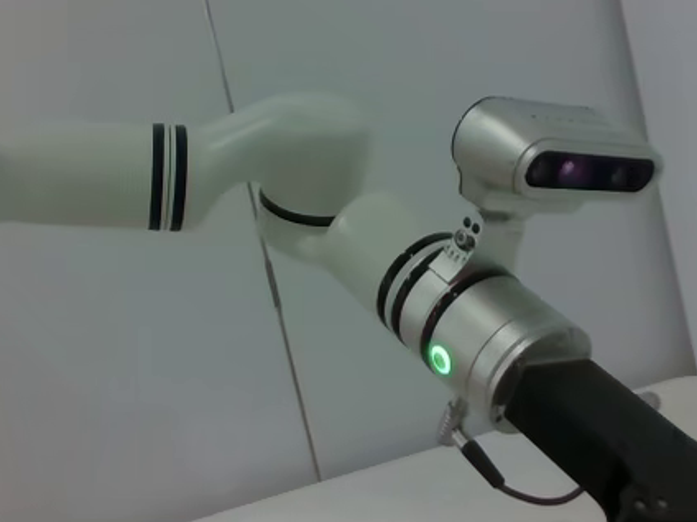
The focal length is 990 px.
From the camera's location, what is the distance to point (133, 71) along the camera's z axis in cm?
85.6

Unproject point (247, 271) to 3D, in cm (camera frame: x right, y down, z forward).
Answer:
(-9.2, 1.0, 89.7)

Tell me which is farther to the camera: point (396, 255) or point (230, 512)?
point (230, 512)

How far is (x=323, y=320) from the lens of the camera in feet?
3.022

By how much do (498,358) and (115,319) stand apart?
1.503ft

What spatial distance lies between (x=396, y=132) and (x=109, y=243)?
0.284 m

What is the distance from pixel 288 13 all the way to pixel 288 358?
1.028 ft

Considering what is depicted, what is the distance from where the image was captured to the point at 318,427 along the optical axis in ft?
3.041

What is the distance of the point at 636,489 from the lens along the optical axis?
435 mm

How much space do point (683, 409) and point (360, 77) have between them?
423 mm

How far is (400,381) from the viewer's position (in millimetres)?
949

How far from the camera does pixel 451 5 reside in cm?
93.4

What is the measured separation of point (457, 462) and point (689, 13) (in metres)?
0.445

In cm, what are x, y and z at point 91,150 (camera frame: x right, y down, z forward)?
(-13.9, -6.0, 53.1)

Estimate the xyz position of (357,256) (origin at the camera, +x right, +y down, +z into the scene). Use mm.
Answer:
(5, -2, 579)

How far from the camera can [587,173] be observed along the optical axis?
19.99 inches

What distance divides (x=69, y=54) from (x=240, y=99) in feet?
0.500

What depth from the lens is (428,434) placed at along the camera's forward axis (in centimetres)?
96.0

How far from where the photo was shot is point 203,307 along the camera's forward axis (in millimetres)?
887

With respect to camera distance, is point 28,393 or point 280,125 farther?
point 28,393
